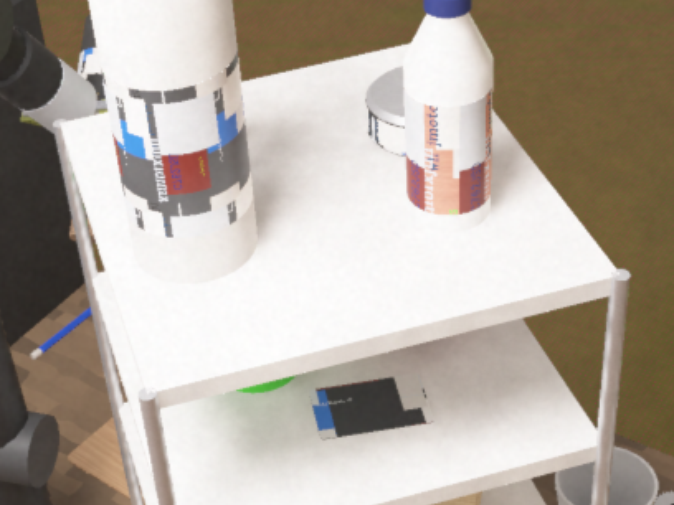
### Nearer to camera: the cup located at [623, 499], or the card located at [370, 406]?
the card

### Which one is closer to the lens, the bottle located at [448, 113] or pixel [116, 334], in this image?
the bottle located at [448, 113]

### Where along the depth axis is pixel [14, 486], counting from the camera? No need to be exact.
133 centimeters

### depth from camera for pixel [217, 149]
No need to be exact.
94 centimeters

